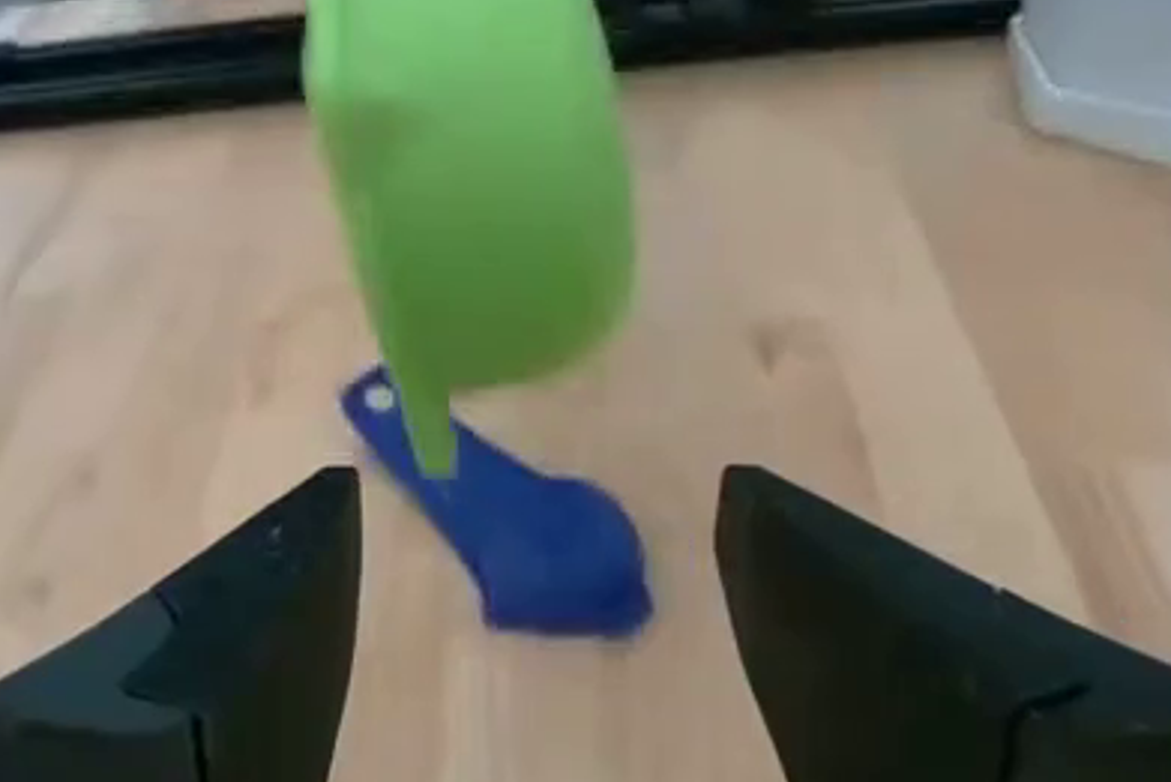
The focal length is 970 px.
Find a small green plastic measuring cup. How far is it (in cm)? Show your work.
Pixel: (459, 73)
Endpoints: (329, 155), (611, 74)
Size in the image = √((611 − 329)² + (155 − 74)²) = 293 px
Real size ≈ 3.2 cm
Distance = focal length × real size / size in the image = 970 × 3.2 / 293 = 10.6 cm
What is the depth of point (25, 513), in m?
0.360
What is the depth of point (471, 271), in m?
0.106
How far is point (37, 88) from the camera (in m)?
0.572
